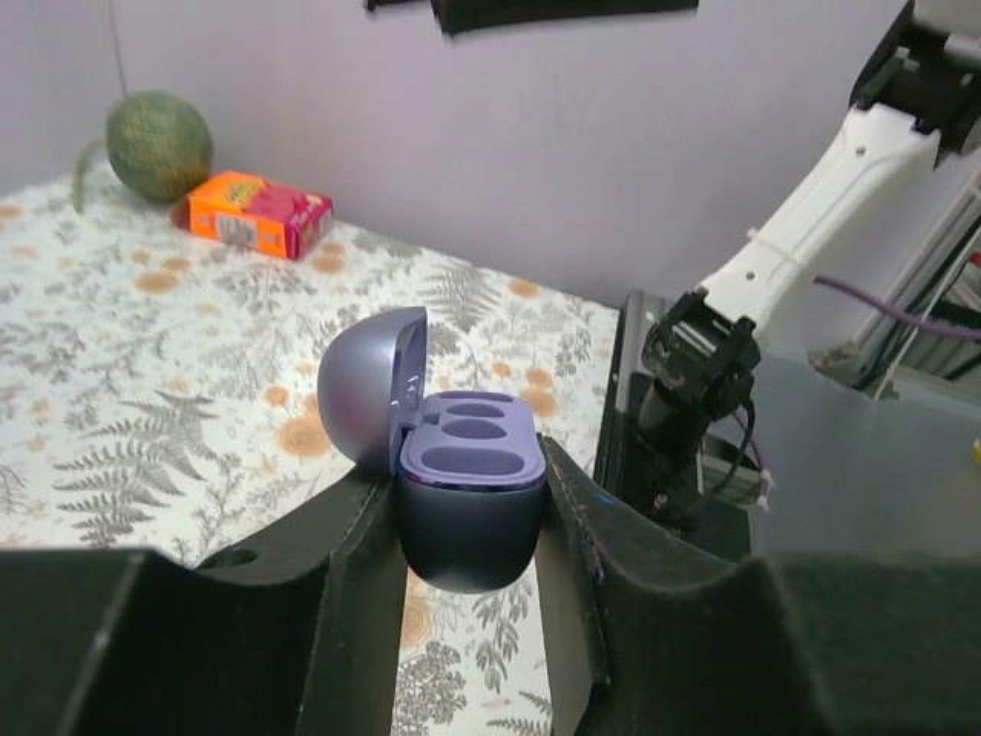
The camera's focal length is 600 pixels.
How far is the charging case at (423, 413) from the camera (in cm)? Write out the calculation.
Physical size ≈ 5.5 cm
Endpoints: (365, 319), (522, 570)
Size in the image = √((522 − 365)² + (570 − 319)²) = 296 px
Depth = focal length × physical size / size in the image = 600 × 5.5 / 296 = 11.1 cm
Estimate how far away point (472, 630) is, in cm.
38.8
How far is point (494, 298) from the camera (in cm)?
72.3
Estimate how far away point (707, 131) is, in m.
0.668
